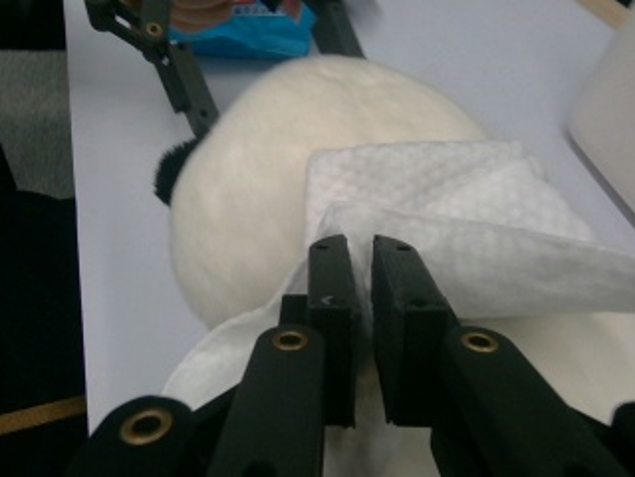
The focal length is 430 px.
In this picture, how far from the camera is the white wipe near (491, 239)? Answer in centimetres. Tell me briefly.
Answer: In this image, the depth of the white wipe near (491, 239) is roughly 10.2 cm.
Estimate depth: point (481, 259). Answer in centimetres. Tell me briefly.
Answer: Seen from the camera, point (481, 259) lies at a depth of 10.4 cm.
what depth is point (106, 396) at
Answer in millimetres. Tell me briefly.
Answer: From the viewpoint of this photo, point (106, 396) is 202 mm away.
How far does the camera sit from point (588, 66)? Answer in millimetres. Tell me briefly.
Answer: The range from the camera to point (588, 66) is 386 mm.
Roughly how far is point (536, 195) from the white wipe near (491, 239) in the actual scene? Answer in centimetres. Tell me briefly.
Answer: The segment joining point (536, 195) and the white wipe near (491, 239) has a length of 4.1 cm.
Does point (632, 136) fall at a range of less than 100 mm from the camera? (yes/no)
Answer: no
